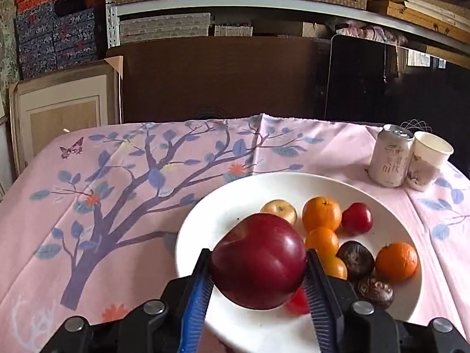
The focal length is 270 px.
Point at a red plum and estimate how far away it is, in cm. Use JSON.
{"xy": [259, 268], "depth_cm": 9.8}
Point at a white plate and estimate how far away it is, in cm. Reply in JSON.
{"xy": [217, 217], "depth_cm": 31.1}
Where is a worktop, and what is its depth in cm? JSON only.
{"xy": [41, 252], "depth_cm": 25.4}
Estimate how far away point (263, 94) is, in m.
1.078
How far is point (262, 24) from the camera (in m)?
1.099
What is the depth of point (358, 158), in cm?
47.6
